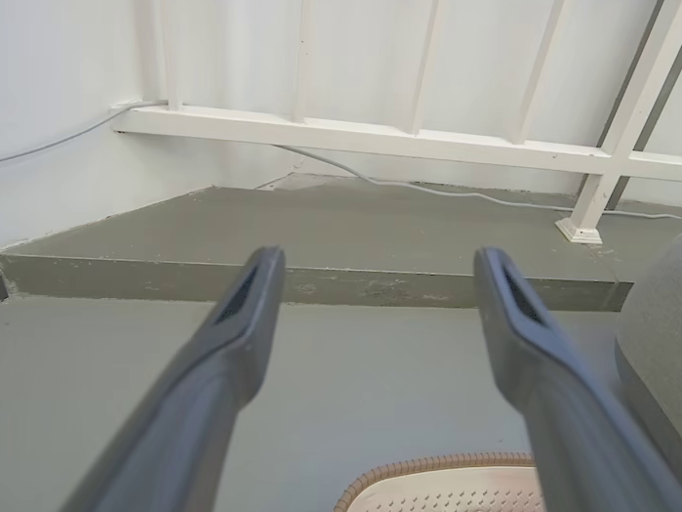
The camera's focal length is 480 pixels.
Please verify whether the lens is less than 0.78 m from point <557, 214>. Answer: No
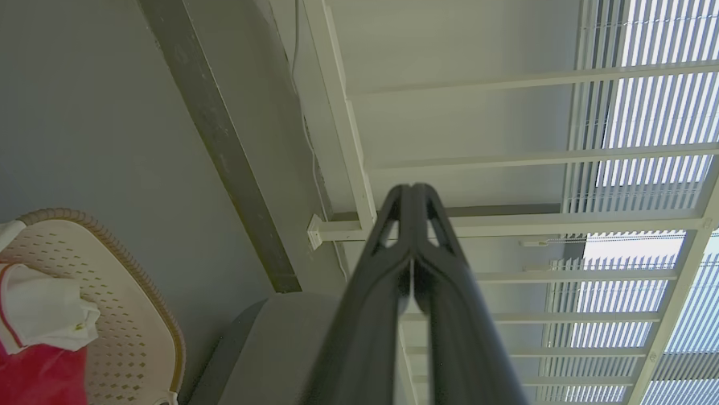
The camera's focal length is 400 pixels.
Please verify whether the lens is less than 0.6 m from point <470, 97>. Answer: No
